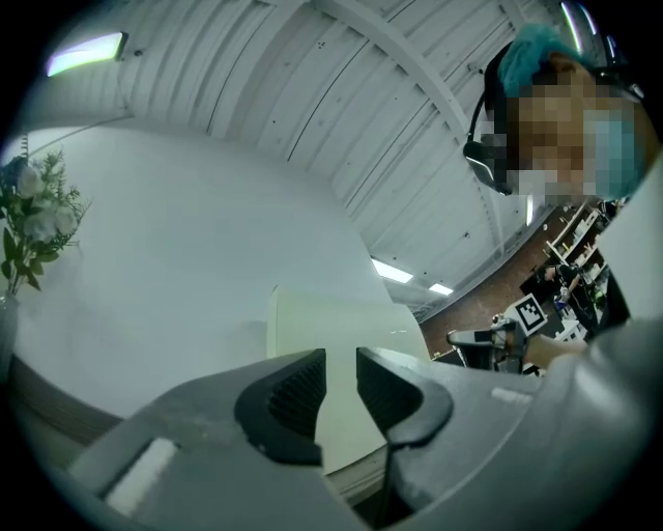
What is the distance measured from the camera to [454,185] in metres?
1.633

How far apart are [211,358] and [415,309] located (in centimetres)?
502.7

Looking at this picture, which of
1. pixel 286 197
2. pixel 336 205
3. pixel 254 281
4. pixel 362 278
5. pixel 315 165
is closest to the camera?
pixel 254 281

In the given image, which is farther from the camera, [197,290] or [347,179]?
[347,179]

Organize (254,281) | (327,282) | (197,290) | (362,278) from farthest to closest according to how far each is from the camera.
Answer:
1. (362,278)
2. (327,282)
3. (254,281)
4. (197,290)

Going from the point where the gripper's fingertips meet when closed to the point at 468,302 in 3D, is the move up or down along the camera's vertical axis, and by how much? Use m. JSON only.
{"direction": "down", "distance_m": 0.935}

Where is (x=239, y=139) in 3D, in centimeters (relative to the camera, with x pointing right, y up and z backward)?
(-78.2, 105.3, -92.4)

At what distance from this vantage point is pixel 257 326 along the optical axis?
25.1 centimetres

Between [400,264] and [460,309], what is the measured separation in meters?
3.235

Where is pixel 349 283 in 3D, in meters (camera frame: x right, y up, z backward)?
(0.041, -0.045, -0.487)

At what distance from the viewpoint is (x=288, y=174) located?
0.901 meters

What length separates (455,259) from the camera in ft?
9.904

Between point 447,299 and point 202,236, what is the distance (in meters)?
5.685

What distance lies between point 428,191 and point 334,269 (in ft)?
6.274

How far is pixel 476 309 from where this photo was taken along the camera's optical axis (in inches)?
142.09

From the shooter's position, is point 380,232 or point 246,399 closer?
point 246,399

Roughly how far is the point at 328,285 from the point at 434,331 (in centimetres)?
558.1

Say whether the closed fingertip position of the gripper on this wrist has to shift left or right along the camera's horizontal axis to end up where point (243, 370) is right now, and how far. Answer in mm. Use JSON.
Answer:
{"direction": "left", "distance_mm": 55}

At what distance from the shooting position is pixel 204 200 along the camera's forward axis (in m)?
0.360

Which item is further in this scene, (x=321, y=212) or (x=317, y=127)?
(x=317, y=127)

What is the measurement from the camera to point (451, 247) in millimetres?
2648

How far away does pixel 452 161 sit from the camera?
1.378 m

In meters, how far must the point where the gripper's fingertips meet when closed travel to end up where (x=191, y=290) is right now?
0.283

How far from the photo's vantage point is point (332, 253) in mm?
551

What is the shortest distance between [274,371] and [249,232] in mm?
408

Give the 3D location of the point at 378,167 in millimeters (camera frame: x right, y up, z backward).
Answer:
(421, 1023, -1374)

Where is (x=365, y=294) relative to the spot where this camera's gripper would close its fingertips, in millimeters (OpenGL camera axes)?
(84, -26, -385)
